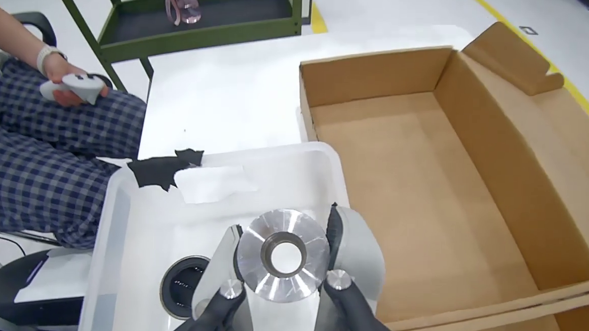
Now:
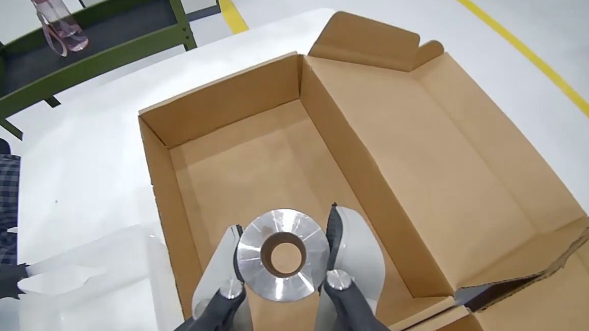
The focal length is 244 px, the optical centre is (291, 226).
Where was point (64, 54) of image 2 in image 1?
[176, 22]
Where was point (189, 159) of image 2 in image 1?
[322, 120]
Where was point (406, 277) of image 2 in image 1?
[535, 268]
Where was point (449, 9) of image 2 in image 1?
hidden
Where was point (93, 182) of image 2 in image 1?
[225, 121]
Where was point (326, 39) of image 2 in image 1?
[481, 42]
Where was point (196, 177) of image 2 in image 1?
[328, 137]
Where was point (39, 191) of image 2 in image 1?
[168, 117]
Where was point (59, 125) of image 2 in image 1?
[194, 68]
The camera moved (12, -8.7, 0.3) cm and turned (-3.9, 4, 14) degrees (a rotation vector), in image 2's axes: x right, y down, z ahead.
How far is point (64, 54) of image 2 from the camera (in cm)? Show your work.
Match in image 1: (176, 22)
Lens distortion: too large to triangulate
Estimated depth ≈ 74.8 cm
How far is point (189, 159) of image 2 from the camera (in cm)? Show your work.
Match in image 1: (322, 120)
Lens distortion: small
With the camera's turn undone = (322, 120) rotated by (3.9, -4, -14) degrees = (276, 98)
Parallax in x = 276 - 189 = 87 px
Pixels from centre = 276 - 291 = -15 px
Depth = (focal length * move right - pixels from centre * move ahead) / parallax = (244 * 12 - (-15) * 0.3) / 87 = (2928 - (-4.5)) / 87 = 2932.5 / 87 = 33.7 cm
